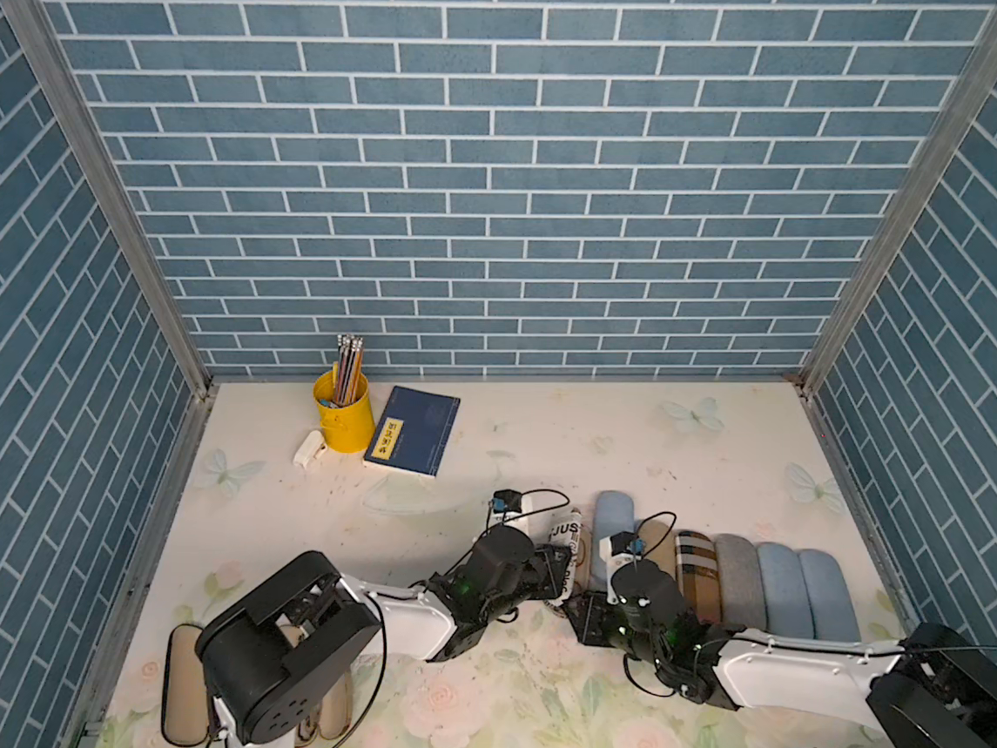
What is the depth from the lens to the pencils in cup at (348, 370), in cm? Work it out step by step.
Physical size ≈ 12.3 cm
Opposite edges: (347, 406), (350, 333)
Size in the image = √((350 − 347)² + (406 − 333)²) = 73 px
Focal length ≈ 640 px
Depth = focal length × physical size / size in the image = 640 × 12.3 / 73 = 107.8 cm
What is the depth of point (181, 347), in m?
1.179
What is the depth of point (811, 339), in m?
1.204
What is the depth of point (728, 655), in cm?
63.8
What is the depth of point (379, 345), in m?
1.194
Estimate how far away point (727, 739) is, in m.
0.829
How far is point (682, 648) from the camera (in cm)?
70.0
